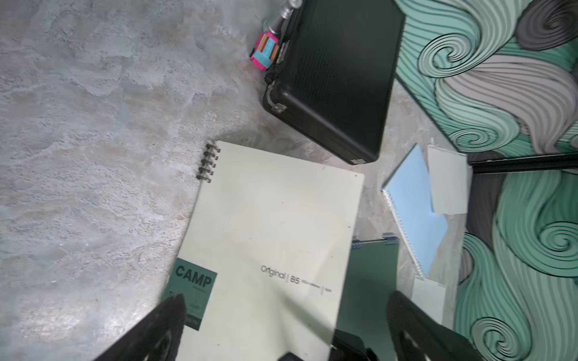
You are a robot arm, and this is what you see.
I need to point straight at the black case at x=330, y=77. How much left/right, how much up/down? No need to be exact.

64 mm to the right / 84 mm up

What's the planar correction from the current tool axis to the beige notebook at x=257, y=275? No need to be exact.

29 mm to the left / 88 mm down

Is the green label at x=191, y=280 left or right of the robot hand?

left

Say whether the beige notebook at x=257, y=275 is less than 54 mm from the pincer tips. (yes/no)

no

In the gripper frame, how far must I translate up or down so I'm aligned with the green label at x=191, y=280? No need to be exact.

104 mm down

